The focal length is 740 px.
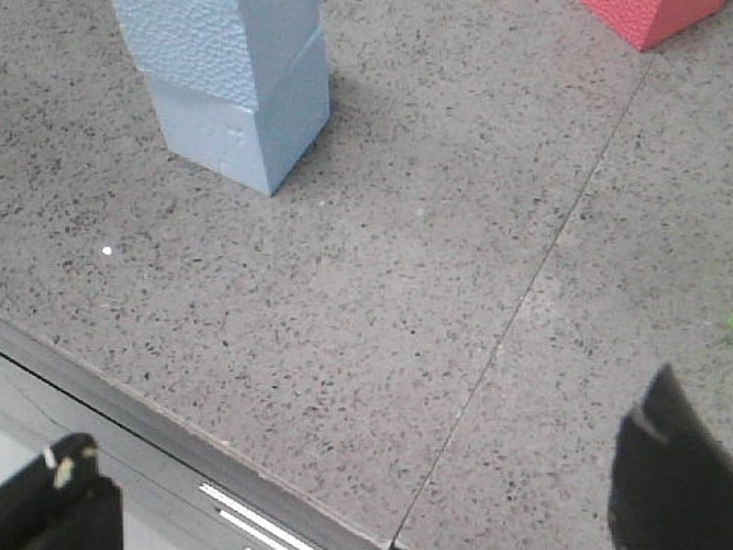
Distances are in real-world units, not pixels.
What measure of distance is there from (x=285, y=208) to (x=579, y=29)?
0.198 meters

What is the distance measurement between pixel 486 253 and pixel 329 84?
0.426 feet

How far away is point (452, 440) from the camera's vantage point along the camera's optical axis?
0.300m

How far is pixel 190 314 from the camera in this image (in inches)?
12.88

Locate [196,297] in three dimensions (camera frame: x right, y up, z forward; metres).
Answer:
(-0.076, -0.010, 0.332)

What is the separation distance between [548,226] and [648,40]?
0.132 metres

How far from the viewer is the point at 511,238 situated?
0.349m

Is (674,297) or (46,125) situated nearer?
(674,297)

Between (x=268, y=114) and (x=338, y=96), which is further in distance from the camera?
(x=338, y=96)

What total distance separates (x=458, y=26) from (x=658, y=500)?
362mm

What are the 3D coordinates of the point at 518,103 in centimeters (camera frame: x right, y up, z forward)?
(7.9, 8.9, 39.2)

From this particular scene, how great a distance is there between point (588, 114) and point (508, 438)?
181 millimetres

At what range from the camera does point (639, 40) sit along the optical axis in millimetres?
406

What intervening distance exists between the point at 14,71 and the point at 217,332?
19.9 centimetres

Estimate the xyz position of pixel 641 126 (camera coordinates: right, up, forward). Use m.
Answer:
(0.139, 0.075, 0.384)

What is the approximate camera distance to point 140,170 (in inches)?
14.45

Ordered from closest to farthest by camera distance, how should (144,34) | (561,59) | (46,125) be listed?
(144,34) → (46,125) → (561,59)

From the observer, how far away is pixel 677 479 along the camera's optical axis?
3.76 inches

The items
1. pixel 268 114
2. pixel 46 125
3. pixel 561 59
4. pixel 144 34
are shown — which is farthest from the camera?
pixel 561 59

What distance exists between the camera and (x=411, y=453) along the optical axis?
0.974ft

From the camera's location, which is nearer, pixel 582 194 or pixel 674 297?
pixel 674 297

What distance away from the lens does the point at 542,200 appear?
360mm

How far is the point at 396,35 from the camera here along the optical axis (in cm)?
41.7
